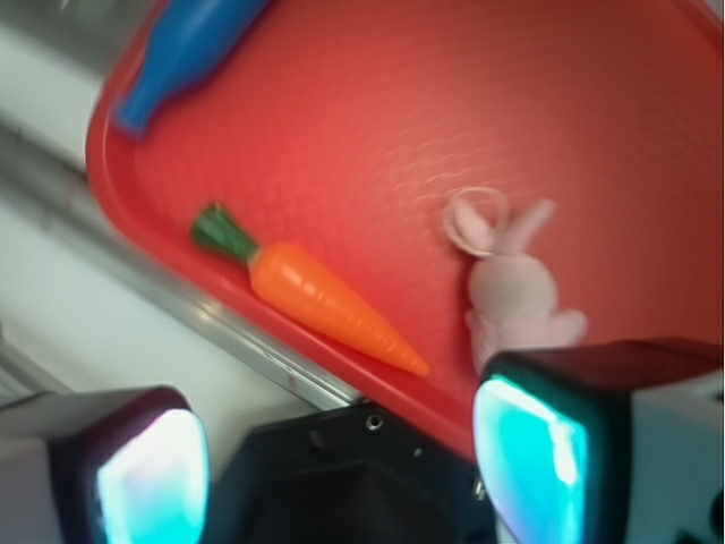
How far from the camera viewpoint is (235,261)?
0.591 feet

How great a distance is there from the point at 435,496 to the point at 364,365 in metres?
0.070

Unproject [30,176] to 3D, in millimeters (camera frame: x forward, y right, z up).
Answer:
(189, -171, 55)

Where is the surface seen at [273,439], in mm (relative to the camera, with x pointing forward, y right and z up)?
(171, -33, -75)

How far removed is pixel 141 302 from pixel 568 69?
0.828 ft

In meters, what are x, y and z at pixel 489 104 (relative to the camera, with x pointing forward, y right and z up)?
(0.184, 0.073, 0.087)

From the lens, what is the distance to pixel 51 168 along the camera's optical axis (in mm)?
189

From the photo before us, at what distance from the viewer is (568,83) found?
183 mm

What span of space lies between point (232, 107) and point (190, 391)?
0.148 m

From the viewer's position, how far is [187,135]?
0.186m

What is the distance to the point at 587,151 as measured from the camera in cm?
18.4

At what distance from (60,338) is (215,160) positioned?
0.422 ft

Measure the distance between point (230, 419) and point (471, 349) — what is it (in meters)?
0.129

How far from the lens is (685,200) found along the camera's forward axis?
0.184 metres

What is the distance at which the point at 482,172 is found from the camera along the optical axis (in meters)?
0.185

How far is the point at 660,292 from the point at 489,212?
0.343 ft

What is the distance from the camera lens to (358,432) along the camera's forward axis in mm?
170

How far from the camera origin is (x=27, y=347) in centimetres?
19.4
